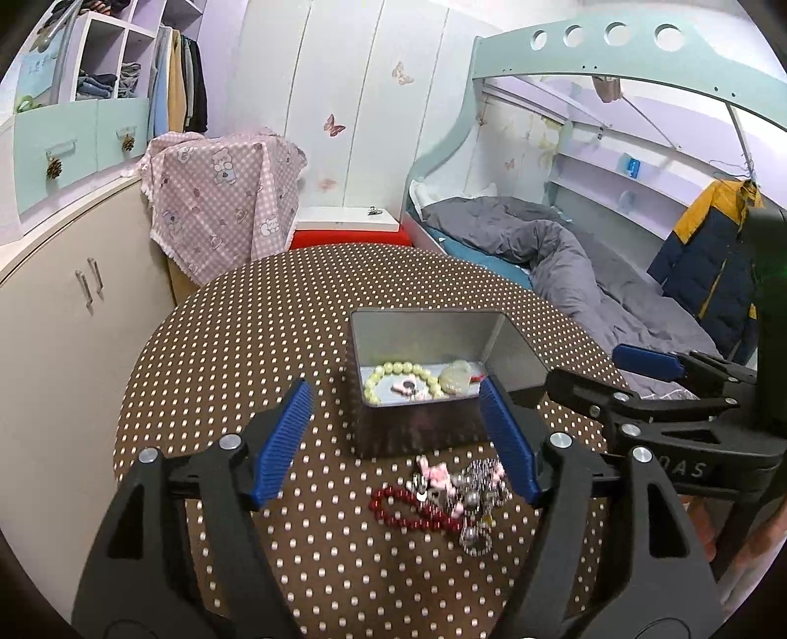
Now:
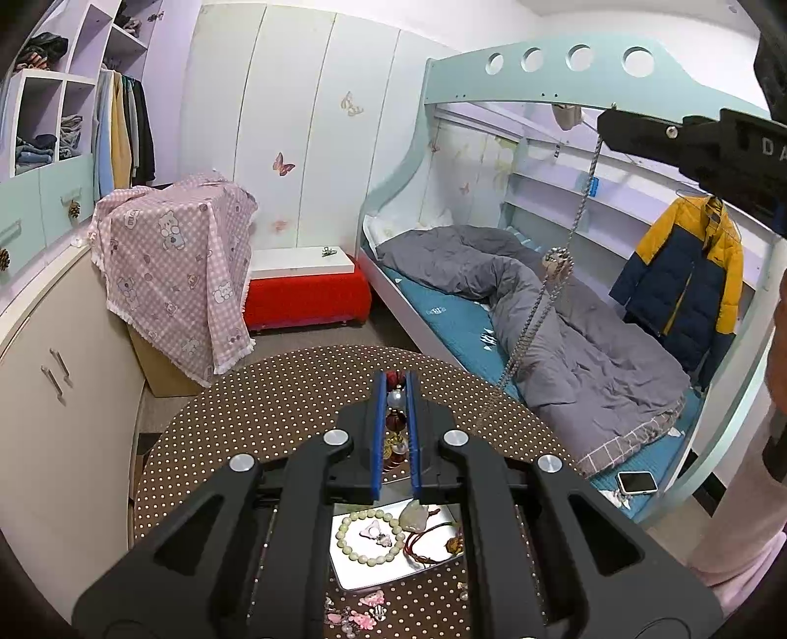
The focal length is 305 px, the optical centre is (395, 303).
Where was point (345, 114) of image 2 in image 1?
[396, 83]
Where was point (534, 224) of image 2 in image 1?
[577, 204]
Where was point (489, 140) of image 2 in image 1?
[535, 119]
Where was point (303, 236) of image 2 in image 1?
[349, 196]
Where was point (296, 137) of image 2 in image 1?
[347, 101]
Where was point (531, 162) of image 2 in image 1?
[575, 144]
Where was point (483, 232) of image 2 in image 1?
[526, 204]
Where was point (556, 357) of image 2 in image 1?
[594, 312]
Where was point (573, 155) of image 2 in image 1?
[616, 138]
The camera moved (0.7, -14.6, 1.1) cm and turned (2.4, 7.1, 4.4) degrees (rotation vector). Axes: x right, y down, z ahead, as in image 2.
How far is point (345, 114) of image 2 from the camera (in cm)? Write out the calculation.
Same point in image 1: (396, 83)
Lens distortion: too large to triangulate
Depth by eye ≈ 142.7 cm
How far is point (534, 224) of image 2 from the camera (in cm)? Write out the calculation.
Same point in image 1: (577, 204)
Lens distortion: too large to triangulate
Depth by eye ≈ 198.3 cm
